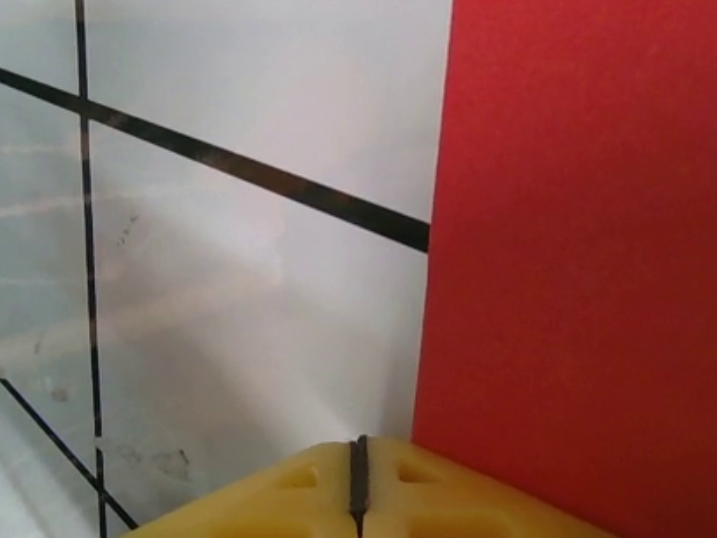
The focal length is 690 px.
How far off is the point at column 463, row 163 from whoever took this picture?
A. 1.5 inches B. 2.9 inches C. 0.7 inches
B
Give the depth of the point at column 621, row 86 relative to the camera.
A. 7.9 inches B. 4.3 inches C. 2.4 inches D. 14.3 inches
C
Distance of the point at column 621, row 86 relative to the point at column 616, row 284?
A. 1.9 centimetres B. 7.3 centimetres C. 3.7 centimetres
A
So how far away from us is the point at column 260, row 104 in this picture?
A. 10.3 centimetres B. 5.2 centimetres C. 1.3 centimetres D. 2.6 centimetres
A
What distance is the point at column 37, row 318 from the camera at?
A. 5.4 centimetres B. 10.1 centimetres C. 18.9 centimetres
C
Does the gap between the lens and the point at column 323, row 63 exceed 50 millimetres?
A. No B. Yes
B
